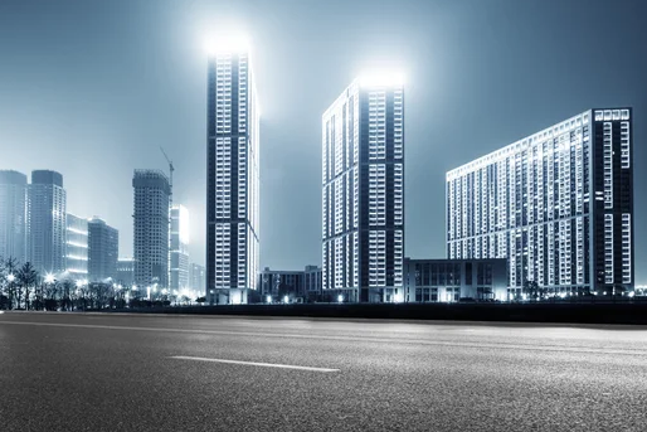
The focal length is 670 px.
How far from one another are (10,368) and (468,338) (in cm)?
739

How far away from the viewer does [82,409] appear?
4777 mm

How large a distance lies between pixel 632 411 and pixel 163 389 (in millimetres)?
3570

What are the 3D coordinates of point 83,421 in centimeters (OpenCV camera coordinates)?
(-156, 133, 439)

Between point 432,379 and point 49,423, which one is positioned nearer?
point 49,423

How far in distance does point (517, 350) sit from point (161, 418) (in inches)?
231

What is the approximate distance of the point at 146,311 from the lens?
75.5m

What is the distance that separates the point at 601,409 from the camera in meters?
4.62

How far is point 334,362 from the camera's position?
7607 mm

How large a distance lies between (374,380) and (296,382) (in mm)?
695

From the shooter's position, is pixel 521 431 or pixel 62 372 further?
pixel 62 372

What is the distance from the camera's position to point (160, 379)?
6.21m

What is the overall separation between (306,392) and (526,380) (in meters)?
2.03

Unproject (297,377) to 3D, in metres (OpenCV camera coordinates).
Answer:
(-0.24, 1.49, 6.26)

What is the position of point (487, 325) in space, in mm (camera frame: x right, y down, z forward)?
(4189, 2797, 17335)

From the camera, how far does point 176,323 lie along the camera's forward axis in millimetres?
17715

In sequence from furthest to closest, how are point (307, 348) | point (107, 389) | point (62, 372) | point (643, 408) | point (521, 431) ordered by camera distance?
point (307, 348) → point (62, 372) → point (107, 389) → point (643, 408) → point (521, 431)

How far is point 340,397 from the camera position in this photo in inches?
203

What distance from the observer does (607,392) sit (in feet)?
17.7

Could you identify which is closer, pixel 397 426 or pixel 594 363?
pixel 397 426

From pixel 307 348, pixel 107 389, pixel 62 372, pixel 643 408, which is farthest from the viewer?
pixel 307 348

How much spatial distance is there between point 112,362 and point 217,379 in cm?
209

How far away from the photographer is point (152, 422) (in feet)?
14.2
